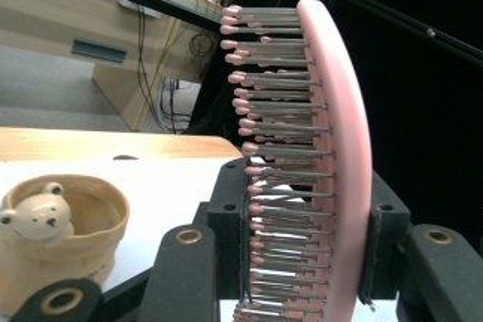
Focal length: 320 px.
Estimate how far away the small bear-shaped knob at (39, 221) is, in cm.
19.0
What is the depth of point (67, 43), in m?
1.267
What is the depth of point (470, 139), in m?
0.978
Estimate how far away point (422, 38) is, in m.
1.033
